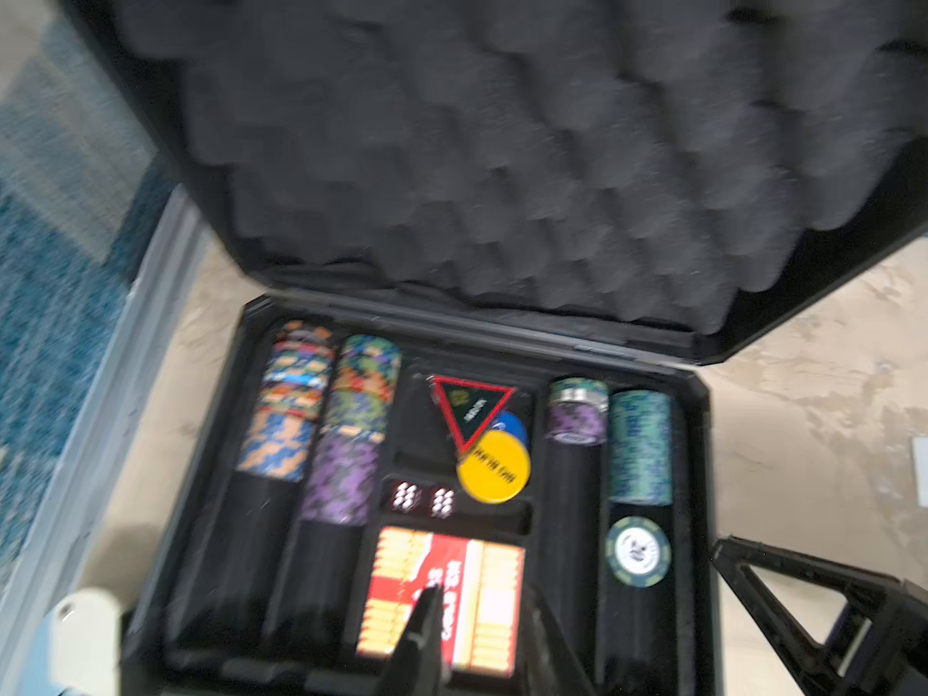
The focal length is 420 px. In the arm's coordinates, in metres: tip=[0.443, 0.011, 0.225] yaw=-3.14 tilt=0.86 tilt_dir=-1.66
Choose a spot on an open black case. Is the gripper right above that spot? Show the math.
Open black case: at (702, 487)
Going straight down, the gripper lands at: (457, 568)
Gap right in the picture ≈ 0.156 m
Gap up in the picture ≈ 0.045 m
Picture right, in the arm's axes = (cos(yaw), sin(yaw)) = (cos(-3.14), sin(-3.14)) = (-1.000, -0.002)
Picture up, in the arm's axes = (-sin(yaw), cos(yaw)) = (0.002, -1.000)
Move = gap right × picture right + gap up × picture up = 0.156 × (-1.000, -0.002) + 0.045 × (0.002, -1.000) = (-0.156, -0.045) m
New position = tip + move = (0.443, 0.011) + (-0.156, -0.045) = (0.287, -0.034) m
Distance to move = √((-0.156)² + (-0.045)²) = 0.162 m
Lined up (within 0.02 m)? 0.162 ≥ 0.02, so no
